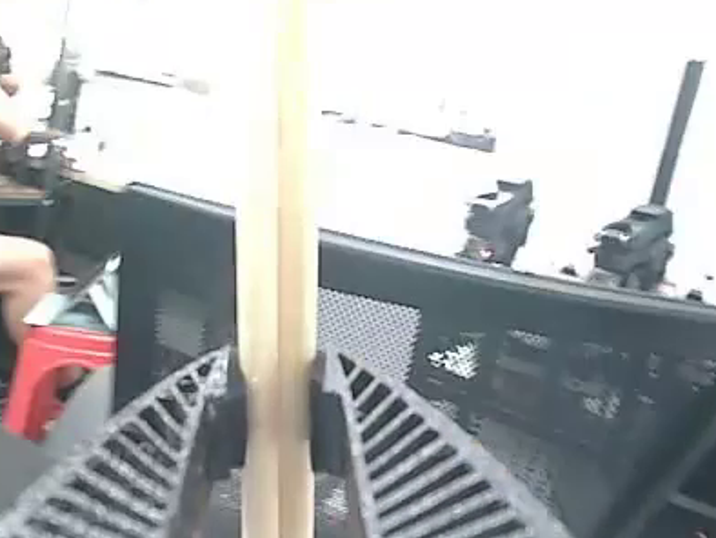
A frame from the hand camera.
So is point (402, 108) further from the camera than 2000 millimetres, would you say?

Yep.

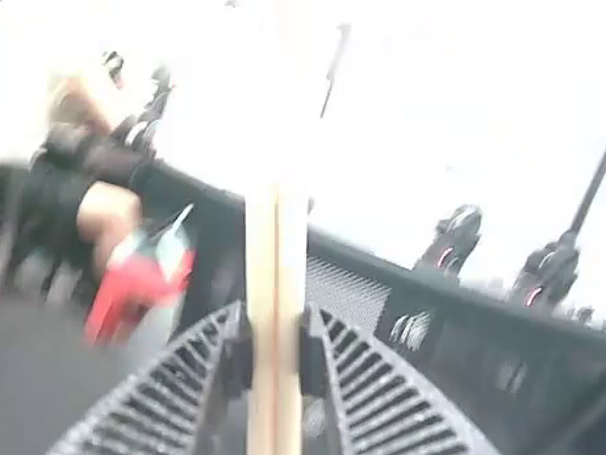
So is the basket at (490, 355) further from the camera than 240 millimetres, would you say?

Yep.

